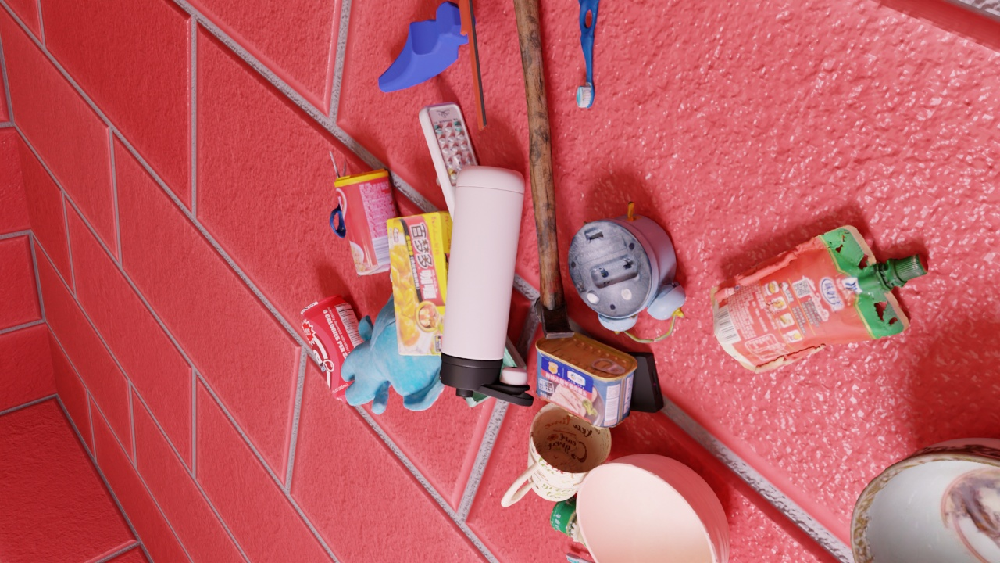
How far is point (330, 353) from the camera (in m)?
0.984
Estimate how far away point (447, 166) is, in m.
0.751
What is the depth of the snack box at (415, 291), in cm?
77.7
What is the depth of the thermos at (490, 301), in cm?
72.0
